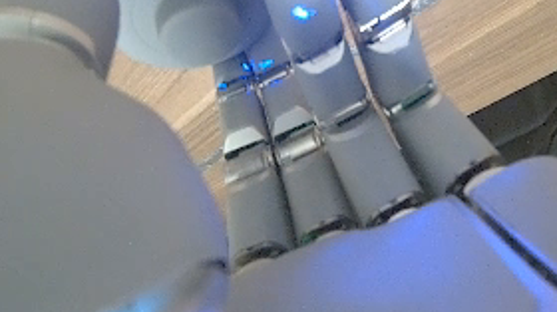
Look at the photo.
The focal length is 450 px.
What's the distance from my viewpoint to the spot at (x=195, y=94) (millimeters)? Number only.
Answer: 410
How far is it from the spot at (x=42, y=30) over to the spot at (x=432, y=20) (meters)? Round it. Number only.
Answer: 0.34
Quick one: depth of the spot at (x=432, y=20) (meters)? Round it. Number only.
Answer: 0.36
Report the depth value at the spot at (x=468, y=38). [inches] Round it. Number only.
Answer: 16
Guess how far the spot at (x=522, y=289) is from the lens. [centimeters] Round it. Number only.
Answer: 6
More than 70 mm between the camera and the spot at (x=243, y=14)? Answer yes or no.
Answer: Yes.
